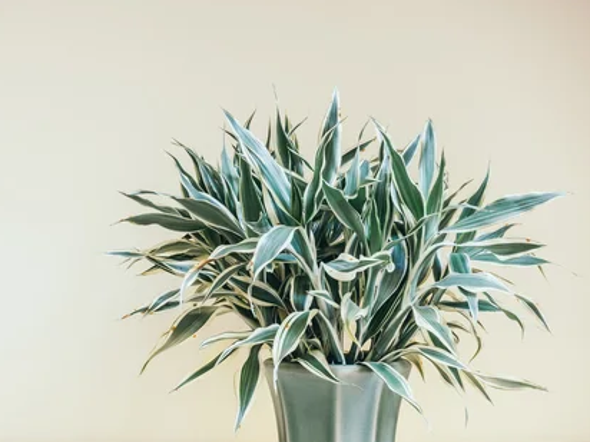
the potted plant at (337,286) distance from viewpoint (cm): 147
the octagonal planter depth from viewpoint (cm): 146
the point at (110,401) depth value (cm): 180
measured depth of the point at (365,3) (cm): 181
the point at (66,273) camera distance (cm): 181
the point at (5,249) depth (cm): 182
